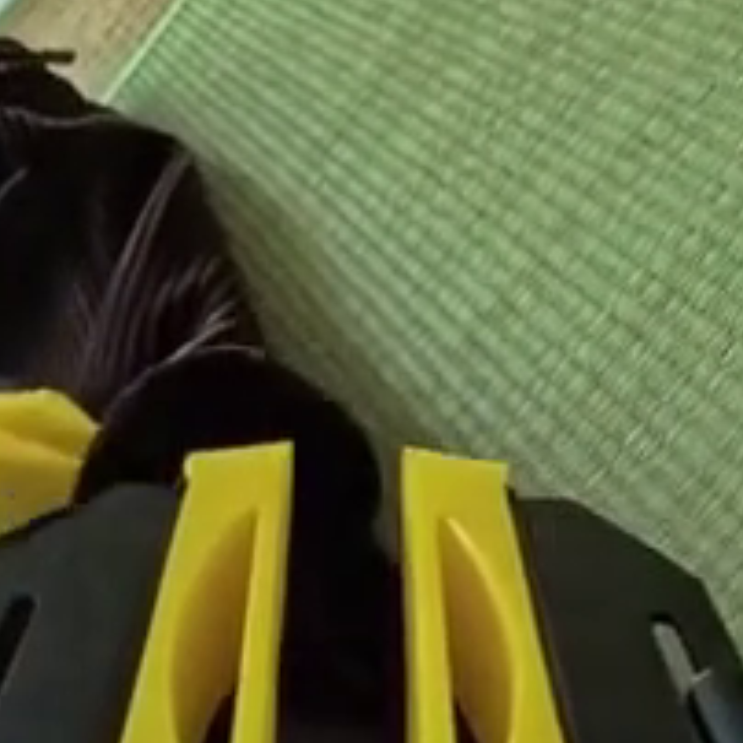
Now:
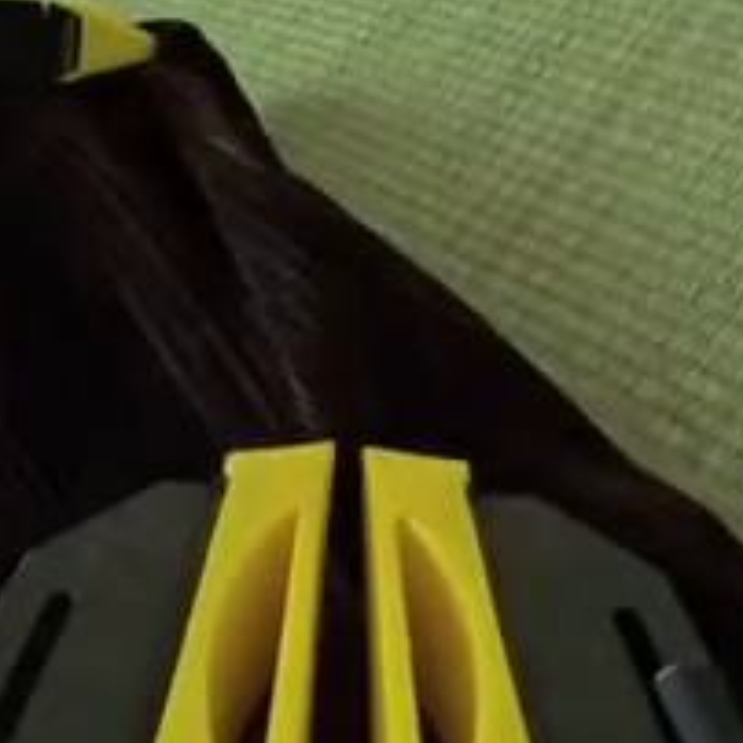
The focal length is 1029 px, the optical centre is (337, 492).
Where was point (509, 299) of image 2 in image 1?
out of view
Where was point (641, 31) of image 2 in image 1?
out of view
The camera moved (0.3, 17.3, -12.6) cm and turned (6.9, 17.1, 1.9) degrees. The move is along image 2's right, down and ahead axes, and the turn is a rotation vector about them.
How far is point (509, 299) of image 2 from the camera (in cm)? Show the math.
In image 1: out of view, so can't triangulate
Depth ≈ 35.4 cm
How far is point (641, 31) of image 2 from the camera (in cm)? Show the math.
In image 1: out of view, so can't triangulate
Depth ≈ 37.4 cm
